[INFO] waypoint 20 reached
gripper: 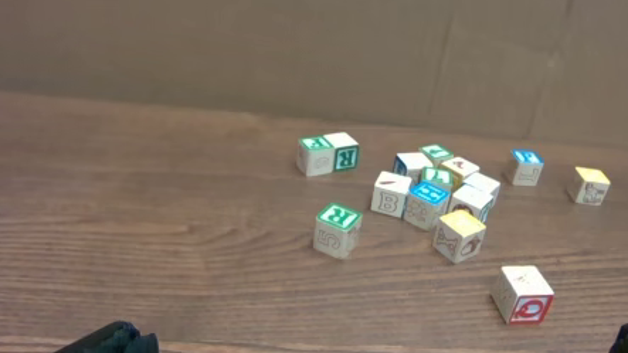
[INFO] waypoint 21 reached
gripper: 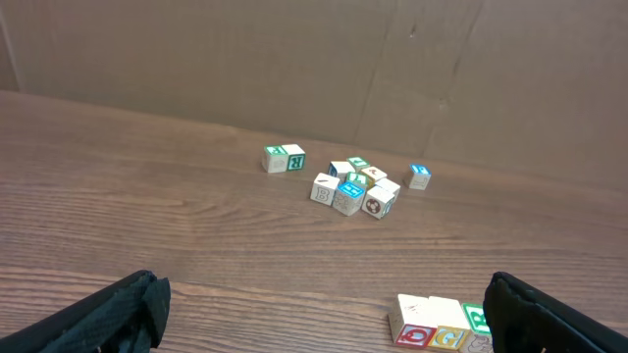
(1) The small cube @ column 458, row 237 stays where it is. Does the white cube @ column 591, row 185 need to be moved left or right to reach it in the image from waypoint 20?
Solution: left
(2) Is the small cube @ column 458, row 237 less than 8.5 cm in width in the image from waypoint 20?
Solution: yes
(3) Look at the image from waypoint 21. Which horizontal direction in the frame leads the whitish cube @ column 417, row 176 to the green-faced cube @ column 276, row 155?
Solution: left
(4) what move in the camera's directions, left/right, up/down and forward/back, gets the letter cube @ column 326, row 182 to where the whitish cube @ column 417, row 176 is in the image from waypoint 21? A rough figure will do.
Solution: right by 15 cm, up by 1 cm, forward by 9 cm
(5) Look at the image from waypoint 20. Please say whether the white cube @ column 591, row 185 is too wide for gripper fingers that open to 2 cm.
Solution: yes
